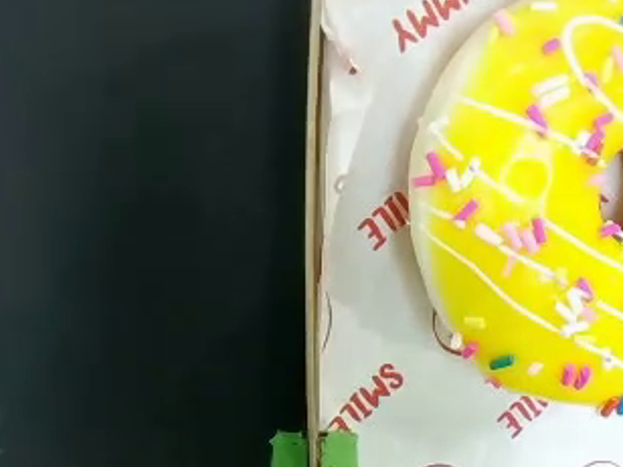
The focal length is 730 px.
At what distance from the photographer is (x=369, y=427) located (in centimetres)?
15.4

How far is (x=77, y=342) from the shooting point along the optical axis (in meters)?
0.17

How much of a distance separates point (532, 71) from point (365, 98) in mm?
33

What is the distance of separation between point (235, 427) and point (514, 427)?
68mm

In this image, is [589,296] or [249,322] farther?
[249,322]

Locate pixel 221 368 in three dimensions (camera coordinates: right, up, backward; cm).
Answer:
(-2.2, -3.3, -17.4)

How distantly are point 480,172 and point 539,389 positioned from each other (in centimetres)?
4.5

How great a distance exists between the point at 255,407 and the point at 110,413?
0.04 metres

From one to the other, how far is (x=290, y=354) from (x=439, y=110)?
75 millimetres

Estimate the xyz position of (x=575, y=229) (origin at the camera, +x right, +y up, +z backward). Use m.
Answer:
(0.047, 0.001, -0.125)

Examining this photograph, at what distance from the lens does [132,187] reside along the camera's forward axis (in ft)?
0.54

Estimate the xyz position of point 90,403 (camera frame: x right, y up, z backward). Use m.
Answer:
(-0.055, -0.041, -0.172)

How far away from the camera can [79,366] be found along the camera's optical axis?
0.559ft

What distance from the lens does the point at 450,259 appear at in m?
0.13

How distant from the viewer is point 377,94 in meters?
0.14

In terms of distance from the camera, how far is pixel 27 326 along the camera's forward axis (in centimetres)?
16.7

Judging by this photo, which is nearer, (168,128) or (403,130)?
(403,130)

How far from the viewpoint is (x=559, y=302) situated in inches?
4.98

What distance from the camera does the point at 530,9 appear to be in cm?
12.4

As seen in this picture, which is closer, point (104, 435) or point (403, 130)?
point (403, 130)
